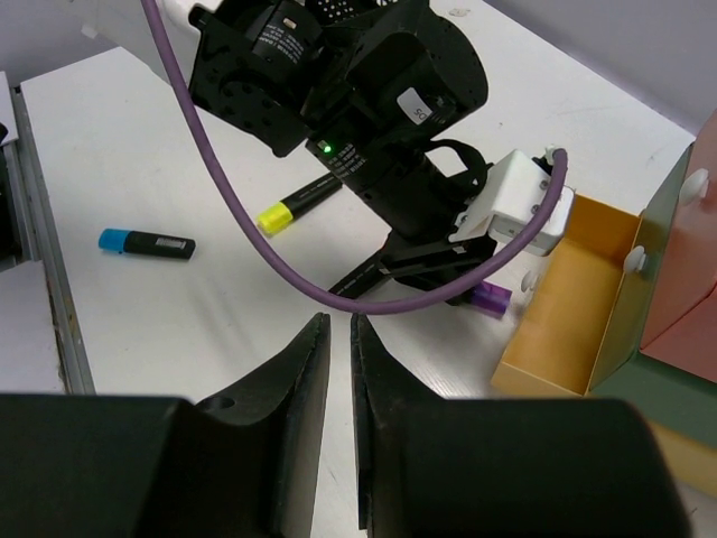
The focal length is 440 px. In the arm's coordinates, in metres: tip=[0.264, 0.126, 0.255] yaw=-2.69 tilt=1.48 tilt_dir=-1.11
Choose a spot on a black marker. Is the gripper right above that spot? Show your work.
Black marker: at (120, 241)
Where the gripper would land: (368, 464)
Offset right in the image ≈ -0.268 m
Offset up in the image ≈ 0.224 m
Image right, in the arm's axes = (cos(yaw), sin(yaw)) = (cos(-2.69), sin(-2.69)) = (-0.900, -0.436)
Image up, in the arm's axes = (-sin(yaw), cos(yaw)) = (0.436, -0.900)
Move = offset right · image right + offset up · image up = -0.268 · (-0.900, -0.436) + 0.224 · (0.436, -0.900) = (0.339, -0.085) m
New position = tip + move = (0.264, 0.126) + (0.339, -0.085) = (0.603, 0.041) m
Length of the move = √(0.339² + (-0.085)²) = 0.349 m
Lined up (within 0.02 m)? 0.349 ≥ 0.02, so no
